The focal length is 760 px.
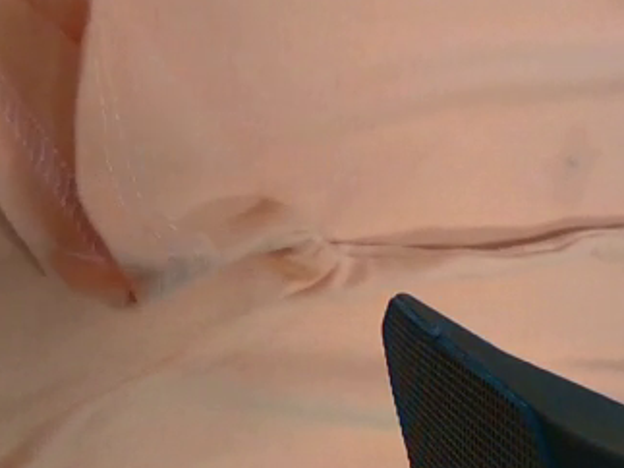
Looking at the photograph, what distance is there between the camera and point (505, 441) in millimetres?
95

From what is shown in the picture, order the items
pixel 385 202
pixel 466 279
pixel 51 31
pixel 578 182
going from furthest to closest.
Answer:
1. pixel 578 182
2. pixel 466 279
3. pixel 385 202
4. pixel 51 31

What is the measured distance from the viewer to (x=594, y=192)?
0.968 ft

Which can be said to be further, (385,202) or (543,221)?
(543,221)

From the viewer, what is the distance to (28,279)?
18.0cm

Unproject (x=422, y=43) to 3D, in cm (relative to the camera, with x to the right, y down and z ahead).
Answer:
(3.2, -5.7, 23.1)

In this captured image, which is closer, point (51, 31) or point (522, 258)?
point (51, 31)

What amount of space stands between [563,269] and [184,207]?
0.16m

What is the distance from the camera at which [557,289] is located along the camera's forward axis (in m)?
0.30

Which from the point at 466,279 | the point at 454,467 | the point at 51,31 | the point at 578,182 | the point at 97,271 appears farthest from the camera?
the point at 578,182

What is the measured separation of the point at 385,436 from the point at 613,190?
126mm

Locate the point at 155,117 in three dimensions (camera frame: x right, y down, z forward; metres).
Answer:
(-0.040, -0.030, 0.188)

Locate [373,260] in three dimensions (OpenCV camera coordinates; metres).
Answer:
(0.018, 0.008, 0.240)

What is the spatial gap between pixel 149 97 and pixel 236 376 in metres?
0.09

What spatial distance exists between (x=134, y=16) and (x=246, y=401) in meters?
0.12

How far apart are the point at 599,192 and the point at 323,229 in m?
0.12

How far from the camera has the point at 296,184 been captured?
0.22 metres

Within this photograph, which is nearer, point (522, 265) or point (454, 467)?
point (454, 467)

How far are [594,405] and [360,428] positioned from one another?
0.17m

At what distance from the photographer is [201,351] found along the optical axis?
21.5 cm

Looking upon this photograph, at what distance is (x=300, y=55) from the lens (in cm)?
20.8

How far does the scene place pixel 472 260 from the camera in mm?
266

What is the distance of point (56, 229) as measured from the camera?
181 millimetres
